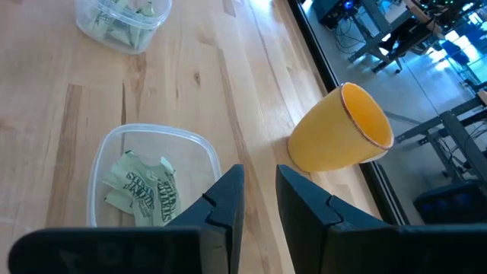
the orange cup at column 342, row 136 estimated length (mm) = 120
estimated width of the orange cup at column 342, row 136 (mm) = 79
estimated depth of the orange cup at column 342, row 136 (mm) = 255
